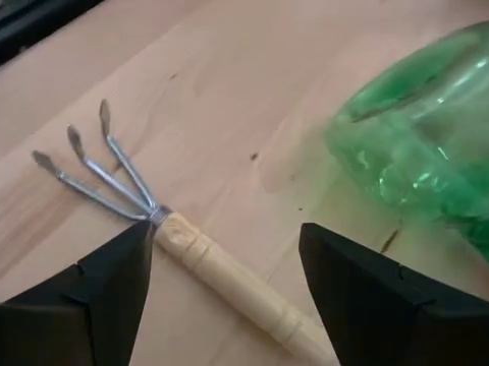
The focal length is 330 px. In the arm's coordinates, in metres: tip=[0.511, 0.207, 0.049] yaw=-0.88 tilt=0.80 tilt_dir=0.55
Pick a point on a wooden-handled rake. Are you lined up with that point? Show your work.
Wooden-handled rake: at (211, 266)
Going straight down, the gripper lands at: (208, 263)
Gap right in the image ≈ 0.002 m
Gap up in the image ≈ -0.001 m
Image right, in the arm's axes = (cos(yaw), sin(yaw)) = (cos(-0.88), sin(-0.88)) = (0.637, -0.771)
Image up, in the arm's axes = (-sin(yaw), cos(yaw)) = (0.771, 0.637)
Move = gap right * image right + gap up * image up = 0.002 * (0.637, -0.771) + (-0.001) * (0.771, 0.637) = (0.001, -0.002) m
Target = tip + move = (0.511, 0.207) + (0.001, -0.002) = (0.512, 0.205) m
Length of the move = sqrt(0.001^2 + (-0.002)^2) = 0.002 m
Lined up (within 0.02 m)? 0.002 < 0.02, so yes
